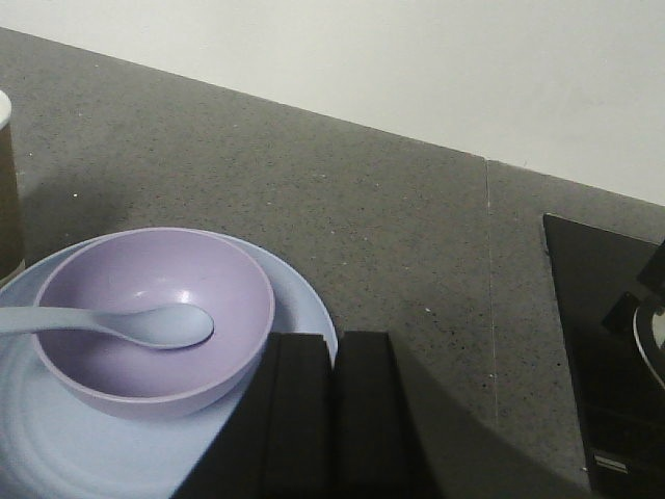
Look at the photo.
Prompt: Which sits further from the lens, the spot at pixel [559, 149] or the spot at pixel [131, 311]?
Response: The spot at pixel [559, 149]

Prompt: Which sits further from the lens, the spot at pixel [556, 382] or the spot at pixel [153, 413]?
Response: The spot at pixel [556, 382]

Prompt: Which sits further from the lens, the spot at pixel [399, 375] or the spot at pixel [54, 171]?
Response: The spot at pixel [54, 171]

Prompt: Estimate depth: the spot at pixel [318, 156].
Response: 57.4 cm

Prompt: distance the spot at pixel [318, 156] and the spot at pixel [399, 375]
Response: 49.1 cm

